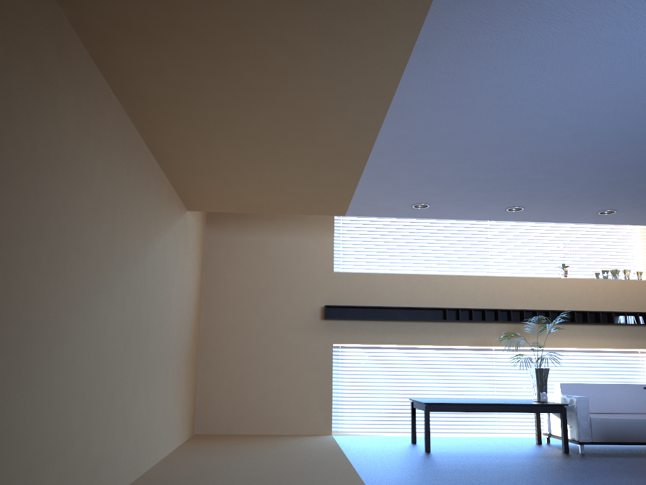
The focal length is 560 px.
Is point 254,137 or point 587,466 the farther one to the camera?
point 587,466

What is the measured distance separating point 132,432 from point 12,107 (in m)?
3.23

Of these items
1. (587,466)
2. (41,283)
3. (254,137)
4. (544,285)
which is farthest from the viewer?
(544,285)

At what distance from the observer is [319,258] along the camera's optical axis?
358 inches

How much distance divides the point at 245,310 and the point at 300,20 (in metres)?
6.12

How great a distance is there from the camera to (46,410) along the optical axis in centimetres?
316

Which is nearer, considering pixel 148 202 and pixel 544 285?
pixel 148 202

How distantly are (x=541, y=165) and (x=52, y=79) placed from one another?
4408 millimetres

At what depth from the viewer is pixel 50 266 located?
3.15 meters

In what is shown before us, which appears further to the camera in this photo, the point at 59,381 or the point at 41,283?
the point at 59,381

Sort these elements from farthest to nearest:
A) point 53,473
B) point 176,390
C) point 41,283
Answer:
point 176,390
point 53,473
point 41,283

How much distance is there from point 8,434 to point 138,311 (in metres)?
2.37

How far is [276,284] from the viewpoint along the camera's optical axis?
8974 mm

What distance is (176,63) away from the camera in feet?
12.3

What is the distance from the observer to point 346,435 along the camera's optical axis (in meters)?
8.58

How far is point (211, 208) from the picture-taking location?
724 centimetres

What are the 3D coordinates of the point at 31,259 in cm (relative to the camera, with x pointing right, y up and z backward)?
(-152, -1, -292)

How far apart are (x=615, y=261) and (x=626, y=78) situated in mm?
6811

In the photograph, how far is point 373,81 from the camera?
12.9 feet

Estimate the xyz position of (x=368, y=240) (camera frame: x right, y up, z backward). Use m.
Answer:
(0.78, 0.28, -9.57)

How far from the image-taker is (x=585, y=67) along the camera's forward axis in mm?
3725

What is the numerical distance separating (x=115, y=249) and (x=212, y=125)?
1.31 meters

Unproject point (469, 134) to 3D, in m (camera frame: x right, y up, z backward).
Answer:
(1.27, 1.06, -4.83)
